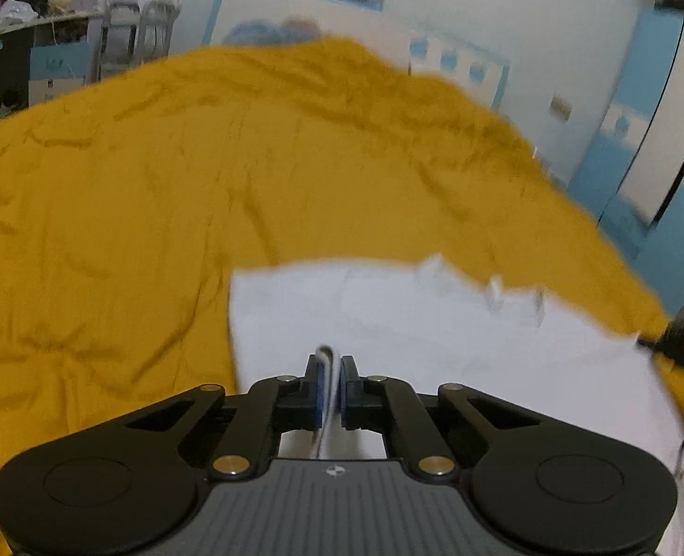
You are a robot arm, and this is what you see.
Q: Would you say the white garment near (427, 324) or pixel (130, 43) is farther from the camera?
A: Farther: pixel (130, 43)
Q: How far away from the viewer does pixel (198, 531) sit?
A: Close to 4.3 centimetres.
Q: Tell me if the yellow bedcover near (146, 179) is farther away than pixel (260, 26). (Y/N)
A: N
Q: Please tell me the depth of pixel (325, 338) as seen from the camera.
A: Depth: 26.4 centimetres.
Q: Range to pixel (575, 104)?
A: Its depth is about 169.4 centimetres.
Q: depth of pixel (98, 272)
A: Maybe 22.5 centimetres.
